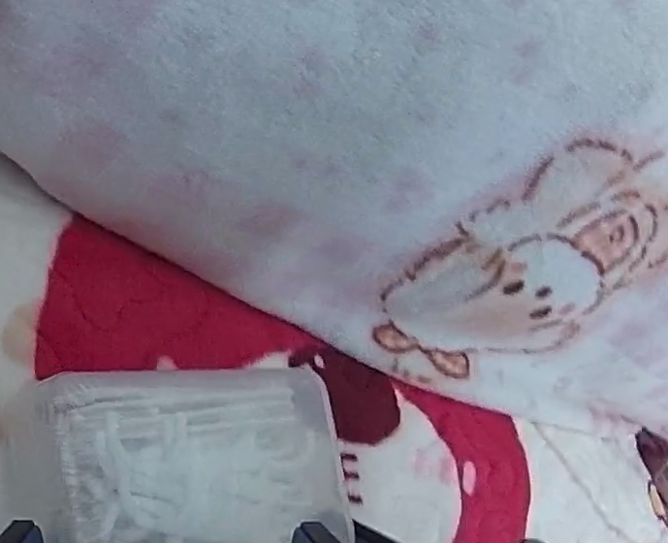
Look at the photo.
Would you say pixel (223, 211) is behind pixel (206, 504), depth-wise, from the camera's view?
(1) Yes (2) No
1
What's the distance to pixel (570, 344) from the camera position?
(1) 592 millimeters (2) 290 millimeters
2
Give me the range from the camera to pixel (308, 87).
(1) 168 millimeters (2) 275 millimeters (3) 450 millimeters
1
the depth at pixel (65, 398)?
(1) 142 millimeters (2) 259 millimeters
1
